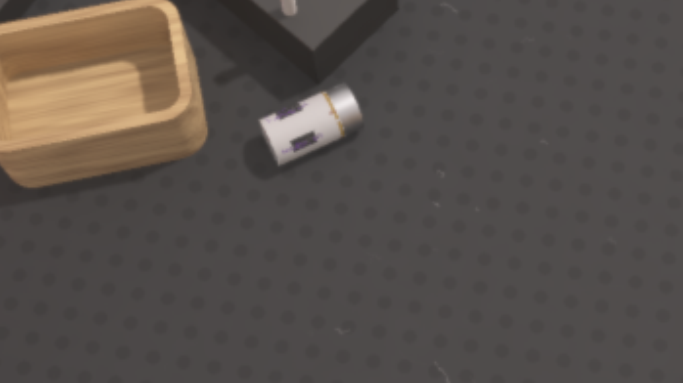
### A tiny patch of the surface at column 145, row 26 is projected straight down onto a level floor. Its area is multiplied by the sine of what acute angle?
0 deg

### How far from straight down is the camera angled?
22 deg

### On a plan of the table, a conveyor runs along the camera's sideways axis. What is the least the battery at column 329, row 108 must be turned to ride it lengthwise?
25 deg

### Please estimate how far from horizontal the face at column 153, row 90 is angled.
0 deg

